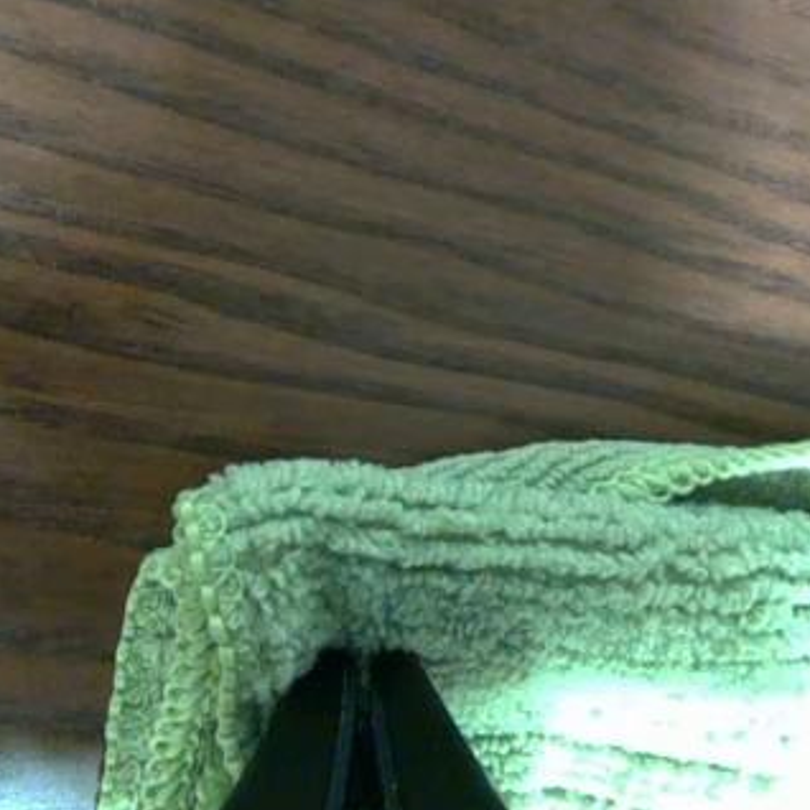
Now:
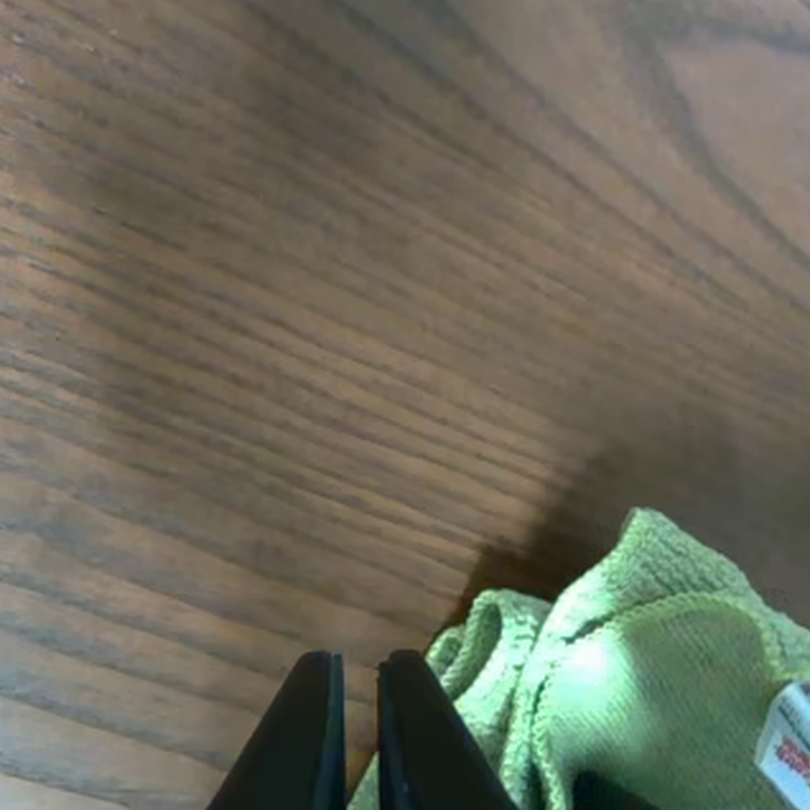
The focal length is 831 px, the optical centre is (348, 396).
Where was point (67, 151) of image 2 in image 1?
out of view
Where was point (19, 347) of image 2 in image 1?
out of view
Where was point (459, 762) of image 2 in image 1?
on the gripper
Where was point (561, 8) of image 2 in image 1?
out of view
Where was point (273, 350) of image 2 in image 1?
out of view
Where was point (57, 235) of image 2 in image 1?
out of view
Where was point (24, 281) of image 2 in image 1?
out of view
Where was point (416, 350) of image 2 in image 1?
out of view
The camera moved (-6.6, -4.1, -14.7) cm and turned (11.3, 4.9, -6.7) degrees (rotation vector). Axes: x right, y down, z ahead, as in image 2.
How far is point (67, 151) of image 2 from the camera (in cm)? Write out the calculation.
Same point in image 1: out of view, so can't triangulate
Estimated depth ≈ 17.3 cm
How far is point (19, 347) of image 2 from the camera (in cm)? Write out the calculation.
Same point in image 1: out of view, so can't triangulate
Estimated depth ≈ 17.2 cm
